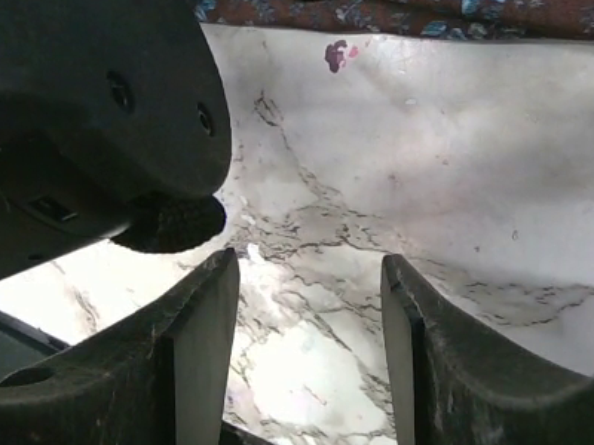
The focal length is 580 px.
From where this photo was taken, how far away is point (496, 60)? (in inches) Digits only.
5.5
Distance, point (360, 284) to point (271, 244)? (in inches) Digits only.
1.5
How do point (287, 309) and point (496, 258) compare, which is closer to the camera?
point (496, 258)
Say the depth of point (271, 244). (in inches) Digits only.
8.0
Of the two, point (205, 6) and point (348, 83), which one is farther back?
point (205, 6)
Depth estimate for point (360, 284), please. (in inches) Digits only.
7.1
